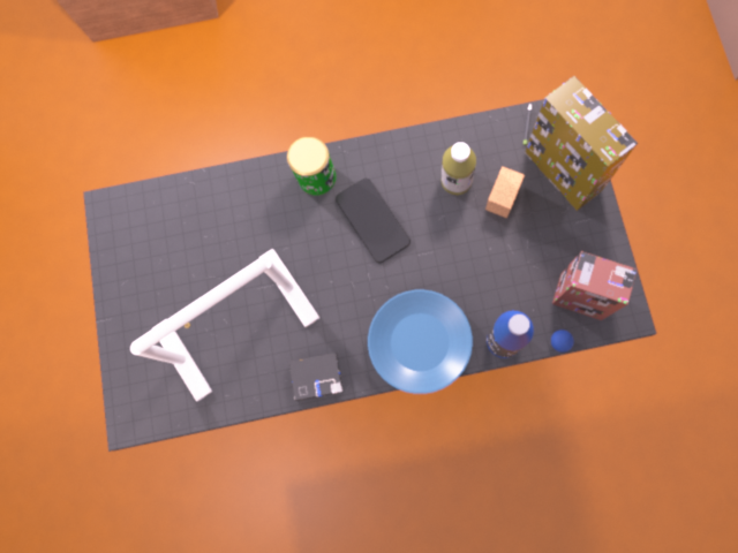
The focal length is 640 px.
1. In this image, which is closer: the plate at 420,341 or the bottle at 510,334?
the bottle
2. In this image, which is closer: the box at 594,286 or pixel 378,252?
the box at 594,286
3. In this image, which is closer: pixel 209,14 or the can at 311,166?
the can at 311,166
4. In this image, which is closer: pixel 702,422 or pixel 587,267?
pixel 587,267
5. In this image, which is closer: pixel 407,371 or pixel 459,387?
pixel 407,371
